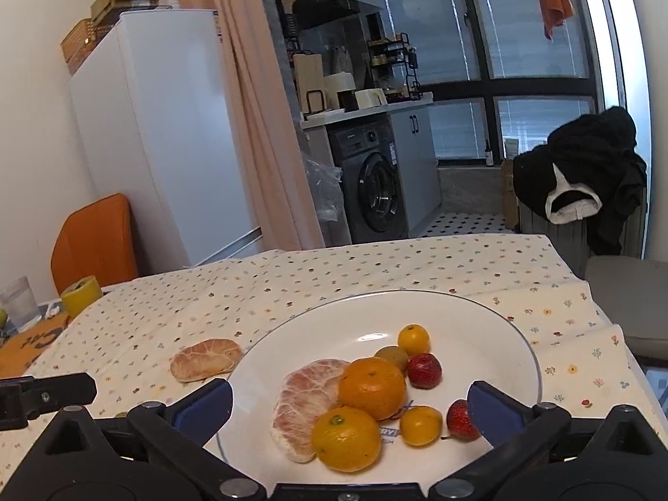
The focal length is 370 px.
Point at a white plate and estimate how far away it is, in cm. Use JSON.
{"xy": [475, 343], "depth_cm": 25.2}
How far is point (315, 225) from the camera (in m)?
1.401
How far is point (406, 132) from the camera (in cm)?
214.5
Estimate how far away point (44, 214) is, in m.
1.003
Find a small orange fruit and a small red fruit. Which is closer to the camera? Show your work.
Small orange fruit: pixel (347, 437), depth: about 18.8 cm
Small red fruit: pixel (423, 370), depth: about 23.9 cm
Compare the depths: 18.8 < 23.9
Answer: small orange fruit
